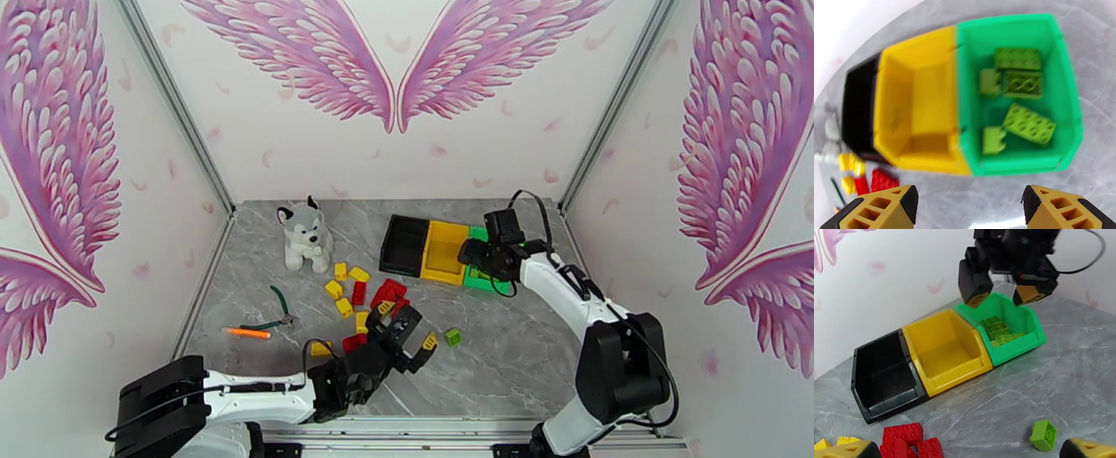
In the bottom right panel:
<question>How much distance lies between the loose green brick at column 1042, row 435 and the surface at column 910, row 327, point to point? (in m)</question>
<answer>around 0.340 metres</answer>
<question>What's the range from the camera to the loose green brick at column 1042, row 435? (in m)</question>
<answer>around 0.228 metres</answer>
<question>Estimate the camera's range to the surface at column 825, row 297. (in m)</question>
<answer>around 0.472 metres</answer>
